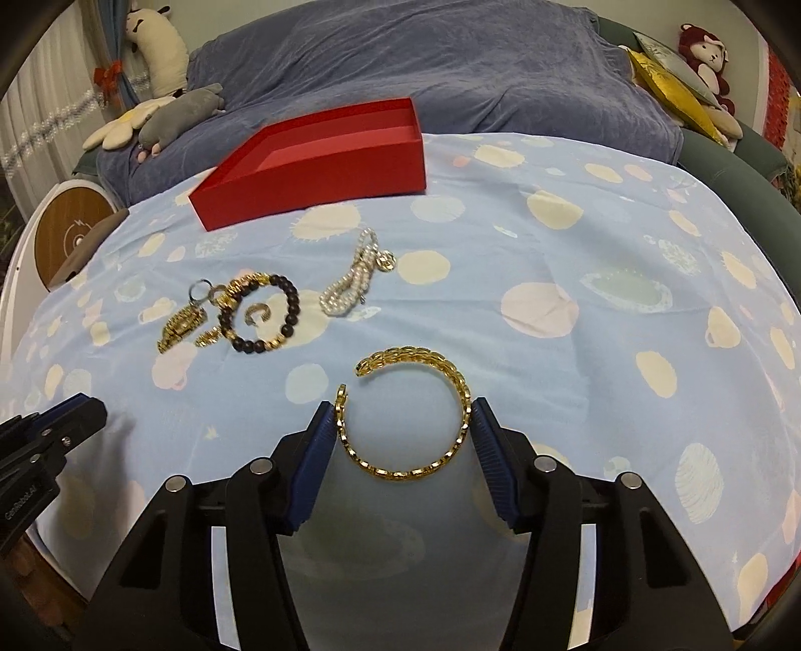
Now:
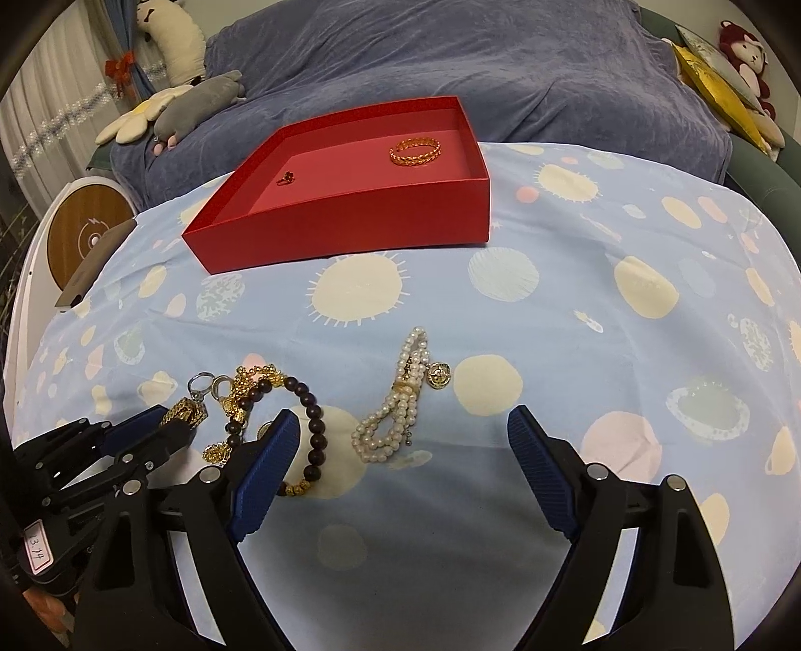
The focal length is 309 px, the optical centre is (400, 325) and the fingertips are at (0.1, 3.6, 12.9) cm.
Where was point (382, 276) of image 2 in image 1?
[346, 213]
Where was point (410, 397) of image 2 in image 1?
[363, 270]
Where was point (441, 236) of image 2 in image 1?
[390, 186]
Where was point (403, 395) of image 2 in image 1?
[358, 268]
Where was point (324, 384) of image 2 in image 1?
[301, 277]
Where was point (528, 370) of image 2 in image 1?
[455, 257]
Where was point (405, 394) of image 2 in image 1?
[360, 267]
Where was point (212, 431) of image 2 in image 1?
[207, 325]
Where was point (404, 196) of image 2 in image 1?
[360, 157]
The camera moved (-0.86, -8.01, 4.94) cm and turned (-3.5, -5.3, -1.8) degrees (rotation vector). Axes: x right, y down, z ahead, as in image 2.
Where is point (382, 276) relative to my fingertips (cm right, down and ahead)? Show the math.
In image 1: (346, 213)
Lens distortion: too large to triangulate
Estimated depth ≈ 20.0 cm
Right of the camera = (x - centre x) × depth / focal length = (382 - 400) × 20.0 / 309 = -1.2 cm
Down from the camera = (y - centre y) × depth / focal length = (276 - 325) × 20.0 / 309 = -3.2 cm
Offset = (right, down, depth) - fingertips = (-1.2, -3.2, 20.0) - (0.1, 3.6, 12.9) = (-1.3, -6.8, 7.1) cm
Would the fingertips close on that exact spot? no
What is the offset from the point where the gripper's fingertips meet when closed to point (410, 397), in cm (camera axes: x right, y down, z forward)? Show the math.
In image 1: (363, 270)
Lens distortion: small
Corrected for the turn = (363, 270) rotated by (3.5, 5.3, 1.8) degrees = (394, 250)
Shift in y = 250 - 397 = -147 px
Pixels from centre = 250 - 325 = -75 px
Depth = (focal length × move down - pixels from centre × move ahead) / shift = (309 × (-8.01) - (-75) × 4.94) / (-147) = (-2475.09 - (-370.5)) / (-147) = -2104.59 / (-147) = 14.3 cm
Right of the camera ≈ 0.4 cm
Down from the camera ≈ 3.5 cm
Offset = (right, down, depth) - fingertips = (0.4, 3.5, 14.3) - (0.1, 3.6, 12.9) = (0.3, -0.1, 1.4) cm
Would the fingertips close on that exact spot? maybe
